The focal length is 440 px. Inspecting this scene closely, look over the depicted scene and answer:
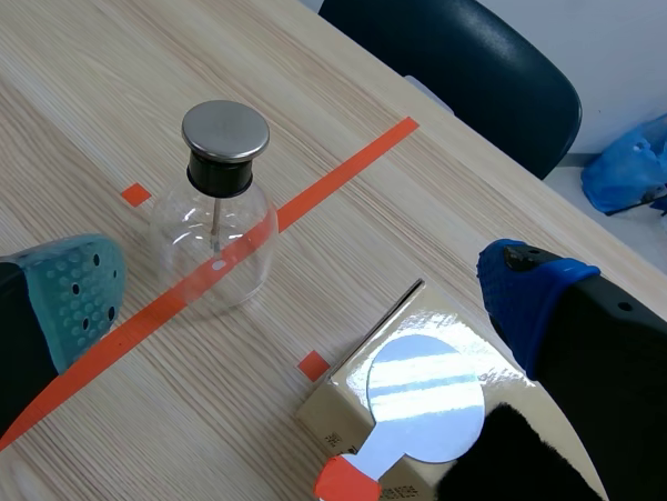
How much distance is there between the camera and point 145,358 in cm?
32.6

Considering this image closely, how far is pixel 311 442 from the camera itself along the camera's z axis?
0.323m

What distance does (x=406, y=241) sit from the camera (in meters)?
0.443

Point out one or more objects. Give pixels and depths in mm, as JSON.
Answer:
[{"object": "flat disc", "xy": [424, 398], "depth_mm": 251}, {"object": "box", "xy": [346, 423], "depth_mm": 256}]

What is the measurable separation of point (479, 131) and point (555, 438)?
0.452 metres

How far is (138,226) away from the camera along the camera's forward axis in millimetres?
380

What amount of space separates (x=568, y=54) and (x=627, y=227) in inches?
31.82

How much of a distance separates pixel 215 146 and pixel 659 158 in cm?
181.5

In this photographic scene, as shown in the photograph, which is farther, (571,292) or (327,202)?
(327,202)

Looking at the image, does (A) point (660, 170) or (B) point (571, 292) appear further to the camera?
(A) point (660, 170)

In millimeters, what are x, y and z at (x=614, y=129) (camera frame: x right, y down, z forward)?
(1067, -460, 1603)

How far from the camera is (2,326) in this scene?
0.078m

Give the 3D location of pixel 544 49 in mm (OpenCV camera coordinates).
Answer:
(603, -575, 1207)

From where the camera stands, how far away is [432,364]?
10.30 inches

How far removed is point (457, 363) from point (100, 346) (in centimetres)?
25.4

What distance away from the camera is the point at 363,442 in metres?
0.251

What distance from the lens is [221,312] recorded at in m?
0.358

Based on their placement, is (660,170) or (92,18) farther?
(660,170)
